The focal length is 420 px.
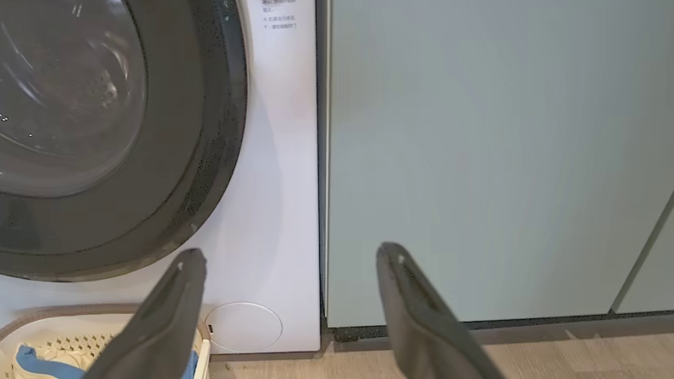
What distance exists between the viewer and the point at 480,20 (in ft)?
1.297

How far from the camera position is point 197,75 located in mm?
353

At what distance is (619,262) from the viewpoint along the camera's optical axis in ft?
1.940

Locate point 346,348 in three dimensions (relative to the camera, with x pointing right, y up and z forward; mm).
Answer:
(15, -255, 665)

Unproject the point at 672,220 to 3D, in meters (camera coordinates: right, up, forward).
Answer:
(0.425, -0.040, 0.562)

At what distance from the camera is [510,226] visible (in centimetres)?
53.2

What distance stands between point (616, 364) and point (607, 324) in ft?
0.269

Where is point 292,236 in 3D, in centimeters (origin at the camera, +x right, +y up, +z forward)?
(-5.5, -5.7, 50.2)

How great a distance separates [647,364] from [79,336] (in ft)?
2.809

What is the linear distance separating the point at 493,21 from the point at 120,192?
40.1 centimetres

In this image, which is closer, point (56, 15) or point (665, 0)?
point (56, 15)

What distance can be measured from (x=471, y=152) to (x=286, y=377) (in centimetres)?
41.8

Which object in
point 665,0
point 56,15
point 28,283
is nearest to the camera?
point 56,15

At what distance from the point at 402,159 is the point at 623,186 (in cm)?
27.4

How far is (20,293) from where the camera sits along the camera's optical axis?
0.512 meters

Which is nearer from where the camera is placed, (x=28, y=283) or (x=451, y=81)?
(x=451, y=81)

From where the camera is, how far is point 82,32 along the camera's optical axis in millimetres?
362

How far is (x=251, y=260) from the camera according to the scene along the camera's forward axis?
0.516 metres

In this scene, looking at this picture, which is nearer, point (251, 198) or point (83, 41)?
point (83, 41)

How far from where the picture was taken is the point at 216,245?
1.635ft

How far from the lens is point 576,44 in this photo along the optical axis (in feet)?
1.381

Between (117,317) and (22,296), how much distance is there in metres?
0.132

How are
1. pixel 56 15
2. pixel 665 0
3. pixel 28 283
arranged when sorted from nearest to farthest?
pixel 56 15 → pixel 665 0 → pixel 28 283
